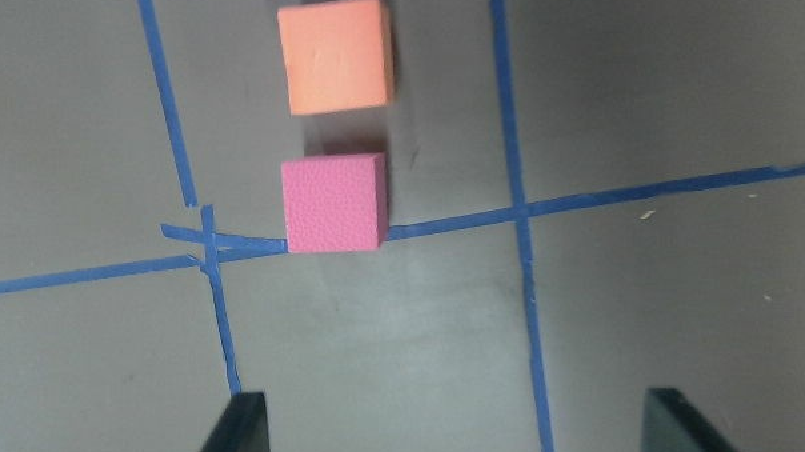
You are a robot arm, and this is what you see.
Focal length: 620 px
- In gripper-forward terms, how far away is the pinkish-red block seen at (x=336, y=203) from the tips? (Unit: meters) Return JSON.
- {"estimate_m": 0.241}
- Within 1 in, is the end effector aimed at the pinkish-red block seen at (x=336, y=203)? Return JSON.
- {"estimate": false}
